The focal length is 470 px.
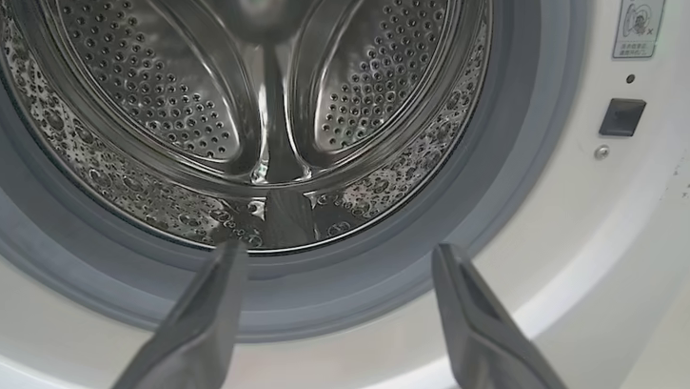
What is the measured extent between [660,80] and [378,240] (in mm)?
176

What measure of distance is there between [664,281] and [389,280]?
0.598ft

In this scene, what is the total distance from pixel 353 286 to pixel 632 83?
0.189 meters

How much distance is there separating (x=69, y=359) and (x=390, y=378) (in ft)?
0.696

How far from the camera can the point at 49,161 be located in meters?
0.284

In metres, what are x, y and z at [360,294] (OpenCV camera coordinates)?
(0.010, 0.063, 0.291)

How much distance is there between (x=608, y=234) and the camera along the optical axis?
10.86 inches

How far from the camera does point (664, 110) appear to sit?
0.796 feet

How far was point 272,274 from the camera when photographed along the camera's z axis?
30.3 cm

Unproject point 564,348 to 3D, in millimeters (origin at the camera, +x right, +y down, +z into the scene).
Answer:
(156, 109, 322)

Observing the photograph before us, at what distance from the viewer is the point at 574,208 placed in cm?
27.4

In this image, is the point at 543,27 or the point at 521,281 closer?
the point at 543,27

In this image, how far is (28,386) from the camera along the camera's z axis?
277 mm

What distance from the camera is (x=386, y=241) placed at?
29.2cm

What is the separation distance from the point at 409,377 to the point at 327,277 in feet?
0.334

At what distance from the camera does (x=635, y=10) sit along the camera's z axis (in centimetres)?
21.4

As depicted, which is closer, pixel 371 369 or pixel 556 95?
pixel 556 95

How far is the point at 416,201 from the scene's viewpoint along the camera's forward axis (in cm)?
29.4

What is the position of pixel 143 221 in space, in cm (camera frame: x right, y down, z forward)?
(-13.5, 1.8, 31.1)
